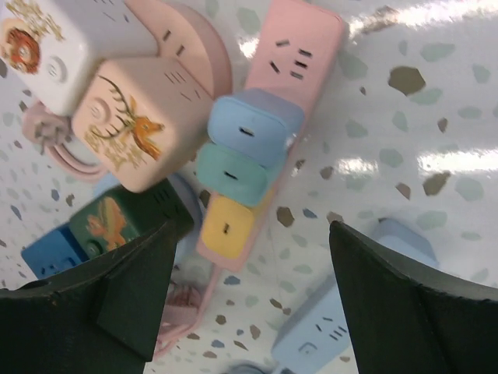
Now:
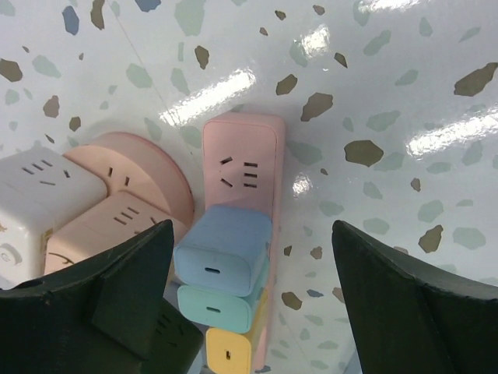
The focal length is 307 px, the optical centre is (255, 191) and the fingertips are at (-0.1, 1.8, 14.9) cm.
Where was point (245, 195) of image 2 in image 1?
[288, 84]
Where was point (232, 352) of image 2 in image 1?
[231, 227]
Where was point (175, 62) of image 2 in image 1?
out of view
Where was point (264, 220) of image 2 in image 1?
[299, 110]
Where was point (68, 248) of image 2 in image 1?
[121, 77]
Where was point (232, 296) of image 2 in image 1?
[255, 164]
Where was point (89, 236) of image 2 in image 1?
[143, 76]
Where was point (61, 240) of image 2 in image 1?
[117, 68]
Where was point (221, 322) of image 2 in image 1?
[232, 192]
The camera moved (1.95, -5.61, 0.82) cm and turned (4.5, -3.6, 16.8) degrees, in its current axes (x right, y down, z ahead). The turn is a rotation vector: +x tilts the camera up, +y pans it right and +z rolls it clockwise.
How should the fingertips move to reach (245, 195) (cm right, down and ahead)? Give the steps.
Same point in image 1: (288, 84)
Lens distortion: small
Corrected for the turn = (288, 84) rotated by (-4.5, 3.6, -16.8) degrees = (278, 102)
Disparity in y = 102 - 195 = -93 px
Pixels from centre = 102 - 191 = -89 px
Depth = (focal length * move down - pixels from centre * move ahead) / disparity = (307 * (-5.61) - (-89) * 0.82) / (-93) = (-1722.27 - (-72.98)) / (-93) = -1649.29 / (-93) = 17.7 cm
Right of the camera = (x - centre x) * depth / focal length = (245 - 255) * 17.7 / 307 = -0.6 cm
Down from the camera = (y - centre y) * depth / focal length = (195 - 191) * 17.7 / 307 = 0.2 cm
Offset = (right, down, depth) - fingertips = (-0.6, 0.2, 17.7) - (-0.1, 1.8, 14.9) = (-0.5, -1.6, 2.8) cm
Between the fingers? no
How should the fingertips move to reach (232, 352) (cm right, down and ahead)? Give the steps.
Same point in image 1: (231, 227)
Lens distortion: small
Corrected for the turn = (231, 227) rotated by (-4.5, 3.6, -16.8) degrees = (265, 254)
Disparity in y = 254 - 352 = -98 px
Pixels from centre = 254 - 191 = 63 px
Depth = (focal length * move down - pixels from centre * move ahead) / disparity = (307 * (-5.61) - 63 * 0.82) / (-98) = (-1722.27 - 51.66) / (-98) = -1773.93 / (-98) = 18.1 cm
Right of the camera = (x - centre x) * depth / focal length = (232 - 255) * 18.1 / 307 = -1.4 cm
Down from the camera = (y - centre y) * depth / focal length = (352 - 191) * 18.1 / 307 = 9.5 cm
Offset = (right, down, depth) - fingertips = (-1.4, 9.5, 18.1) - (-0.1, 1.8, 14.9) = (-1.3, 7.7, 3.2) cm
Between the fingers? no
